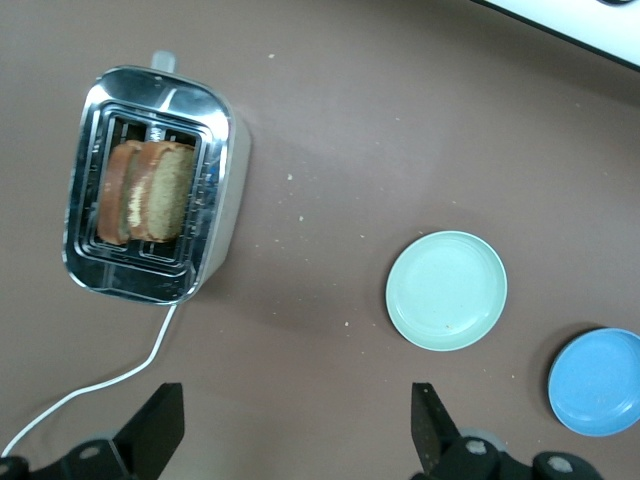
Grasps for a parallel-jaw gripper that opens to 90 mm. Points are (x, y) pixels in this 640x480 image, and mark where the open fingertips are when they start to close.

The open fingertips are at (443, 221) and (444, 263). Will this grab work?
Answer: Yes

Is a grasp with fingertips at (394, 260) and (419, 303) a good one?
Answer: No

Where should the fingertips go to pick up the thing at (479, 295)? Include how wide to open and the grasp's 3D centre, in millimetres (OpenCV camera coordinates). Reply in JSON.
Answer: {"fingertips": [[385, 319], [434, 295]], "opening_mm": 90, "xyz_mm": [142, 103, 636]}

